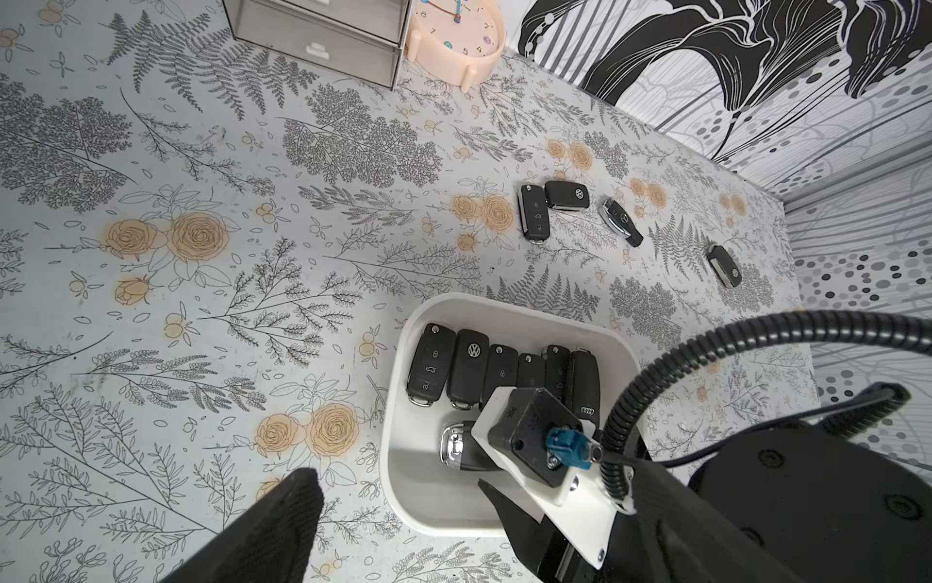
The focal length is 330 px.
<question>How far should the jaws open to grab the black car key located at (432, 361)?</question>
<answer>The estimated width of the black car key located at (432, 361) is 3.4 cm.</answer>
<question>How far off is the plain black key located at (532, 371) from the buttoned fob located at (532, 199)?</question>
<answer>The vector from the buttoned fob located at (532, 199) to the plain black key located at (532, 371) has a length of 18.8 cm.</answer>
